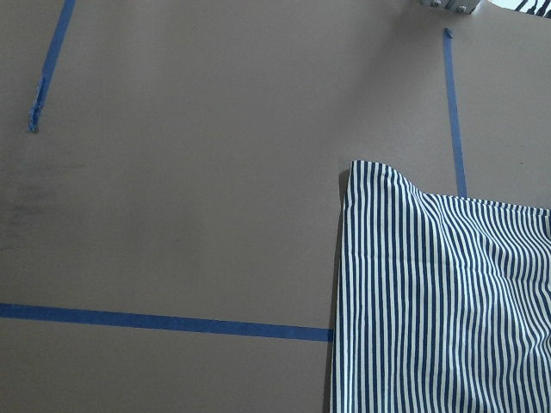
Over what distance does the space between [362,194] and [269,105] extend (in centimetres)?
12.3

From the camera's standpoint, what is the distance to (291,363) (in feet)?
1.025

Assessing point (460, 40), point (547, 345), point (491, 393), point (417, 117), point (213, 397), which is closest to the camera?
point (213, 397)

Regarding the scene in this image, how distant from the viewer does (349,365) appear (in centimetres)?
31.8

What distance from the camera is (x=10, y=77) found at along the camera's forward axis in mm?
350

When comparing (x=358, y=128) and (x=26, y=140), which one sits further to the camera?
(x=358, y=128)

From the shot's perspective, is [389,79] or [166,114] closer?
[166,114]

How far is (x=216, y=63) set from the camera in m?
0.392

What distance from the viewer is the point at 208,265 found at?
12.84 inches

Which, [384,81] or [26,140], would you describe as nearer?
[26,140]

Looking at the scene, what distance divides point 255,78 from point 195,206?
145mm

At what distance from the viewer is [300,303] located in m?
0.329

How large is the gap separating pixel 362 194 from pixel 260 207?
96 millimetres

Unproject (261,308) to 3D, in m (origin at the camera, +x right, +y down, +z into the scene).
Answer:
(-0.012, 0.080, 0.322)

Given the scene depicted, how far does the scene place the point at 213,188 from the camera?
34.9cm

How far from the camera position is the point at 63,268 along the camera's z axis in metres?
0.306

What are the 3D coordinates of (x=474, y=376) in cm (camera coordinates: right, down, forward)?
(16.4, 13.9, 33.0)

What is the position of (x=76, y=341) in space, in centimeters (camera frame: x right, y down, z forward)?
(-14.6, 9.7, 29.1)

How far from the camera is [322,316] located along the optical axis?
32.9 cm

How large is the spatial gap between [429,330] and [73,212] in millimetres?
308

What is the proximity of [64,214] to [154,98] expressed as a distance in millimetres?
130

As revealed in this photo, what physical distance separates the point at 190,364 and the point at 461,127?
0.348 metres

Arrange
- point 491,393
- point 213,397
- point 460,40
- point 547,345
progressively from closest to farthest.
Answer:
point 213,397 < point 491,393 < point 547,345 < point 460,40
